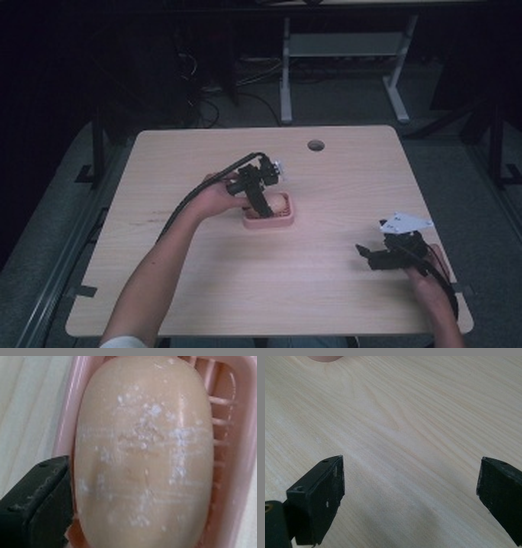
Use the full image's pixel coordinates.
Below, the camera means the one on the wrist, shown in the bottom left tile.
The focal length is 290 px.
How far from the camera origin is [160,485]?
4.35 inches

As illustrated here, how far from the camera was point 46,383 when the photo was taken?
0.537 feet

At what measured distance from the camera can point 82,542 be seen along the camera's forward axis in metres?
0.141

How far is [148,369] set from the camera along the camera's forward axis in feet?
0.374

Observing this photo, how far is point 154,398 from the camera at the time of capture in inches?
4.37

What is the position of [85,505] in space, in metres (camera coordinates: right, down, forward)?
(-0.017, 0.022, 0.120)

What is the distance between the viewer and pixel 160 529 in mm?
112

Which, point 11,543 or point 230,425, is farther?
point 230,425

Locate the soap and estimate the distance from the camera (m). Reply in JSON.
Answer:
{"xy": [143, 457], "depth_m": 0.111}

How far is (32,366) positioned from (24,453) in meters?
0.049

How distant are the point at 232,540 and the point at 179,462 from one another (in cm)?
4.3

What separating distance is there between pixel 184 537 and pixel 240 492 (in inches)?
1.20

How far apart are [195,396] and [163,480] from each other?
35mm

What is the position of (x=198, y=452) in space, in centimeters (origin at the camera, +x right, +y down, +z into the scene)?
(2.7, 0.0, 11.1)

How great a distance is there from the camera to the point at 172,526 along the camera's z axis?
0.111 m

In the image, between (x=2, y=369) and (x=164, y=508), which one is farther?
(x=2, y=369)

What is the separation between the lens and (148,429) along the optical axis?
0.364 feet

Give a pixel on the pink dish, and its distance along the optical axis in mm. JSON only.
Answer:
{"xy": [256, 382], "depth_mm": 120}
